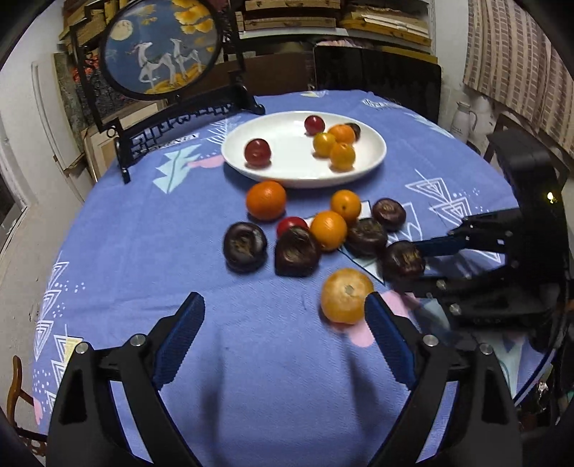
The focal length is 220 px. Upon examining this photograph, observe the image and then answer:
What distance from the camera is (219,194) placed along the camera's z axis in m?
0.29

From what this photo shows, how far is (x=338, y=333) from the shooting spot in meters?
0.16

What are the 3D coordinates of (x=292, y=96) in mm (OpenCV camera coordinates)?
(27, -459, 621)

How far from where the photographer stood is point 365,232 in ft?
0.64

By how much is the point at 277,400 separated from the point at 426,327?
13.2cm

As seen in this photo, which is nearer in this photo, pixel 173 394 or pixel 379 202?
pixel 173 394

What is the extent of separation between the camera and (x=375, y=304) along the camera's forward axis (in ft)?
0.32

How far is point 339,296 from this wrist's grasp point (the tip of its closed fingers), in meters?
0.04

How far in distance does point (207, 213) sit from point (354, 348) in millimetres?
222

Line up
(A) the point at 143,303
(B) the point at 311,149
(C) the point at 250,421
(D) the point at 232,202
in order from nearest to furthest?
(C) the point at 250,421 < (A) the point at 143,303 < (D) the point at 232,202 < (B) the point at 311,149

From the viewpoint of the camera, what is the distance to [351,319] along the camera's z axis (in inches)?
5.67

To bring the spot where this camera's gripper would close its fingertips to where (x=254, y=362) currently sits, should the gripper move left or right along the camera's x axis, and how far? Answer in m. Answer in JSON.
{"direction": "left", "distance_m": 0.022}

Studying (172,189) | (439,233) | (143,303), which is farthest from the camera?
(172,189)

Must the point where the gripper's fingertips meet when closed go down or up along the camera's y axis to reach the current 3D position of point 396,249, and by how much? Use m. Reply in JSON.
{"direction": "up", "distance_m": 0.023}

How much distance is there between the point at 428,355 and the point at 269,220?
0.676ft

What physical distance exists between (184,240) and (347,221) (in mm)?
181

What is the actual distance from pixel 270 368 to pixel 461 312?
0.449ft

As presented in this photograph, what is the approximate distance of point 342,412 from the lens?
112 mm

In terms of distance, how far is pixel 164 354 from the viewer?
0.07 metres

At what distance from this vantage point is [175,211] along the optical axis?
10.79 inches

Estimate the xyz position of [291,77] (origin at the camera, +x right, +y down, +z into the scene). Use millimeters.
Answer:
(45, -905, 1024)

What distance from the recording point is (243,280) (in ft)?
0.65

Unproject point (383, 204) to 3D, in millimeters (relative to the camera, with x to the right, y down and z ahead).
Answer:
(109, -35, 222)

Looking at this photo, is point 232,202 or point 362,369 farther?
point 232,202

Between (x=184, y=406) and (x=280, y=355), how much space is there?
90 millimetres

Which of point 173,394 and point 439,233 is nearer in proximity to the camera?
point 173,394

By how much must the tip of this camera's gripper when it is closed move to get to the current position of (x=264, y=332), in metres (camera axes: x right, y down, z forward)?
(-0.015, 0.041, 0.032)
